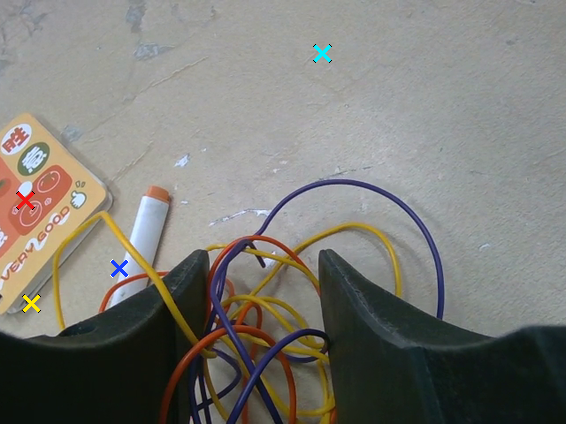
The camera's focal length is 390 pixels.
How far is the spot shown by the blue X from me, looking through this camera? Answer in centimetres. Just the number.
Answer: 18.4
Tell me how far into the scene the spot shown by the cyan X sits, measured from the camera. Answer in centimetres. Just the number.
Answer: 19.2
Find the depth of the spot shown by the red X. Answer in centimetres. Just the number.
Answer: 20.0
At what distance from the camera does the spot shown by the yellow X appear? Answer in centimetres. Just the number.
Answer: 18.8
